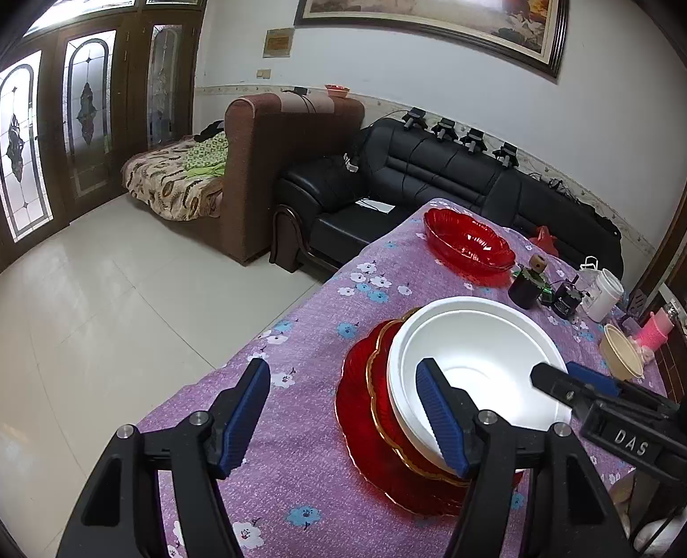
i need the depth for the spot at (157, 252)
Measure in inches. 57.2 in.
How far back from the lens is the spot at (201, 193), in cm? 130.3 cm.
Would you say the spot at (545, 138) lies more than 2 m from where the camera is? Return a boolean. False
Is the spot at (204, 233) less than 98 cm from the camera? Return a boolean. False
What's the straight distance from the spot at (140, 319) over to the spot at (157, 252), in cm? 56.3 cm.
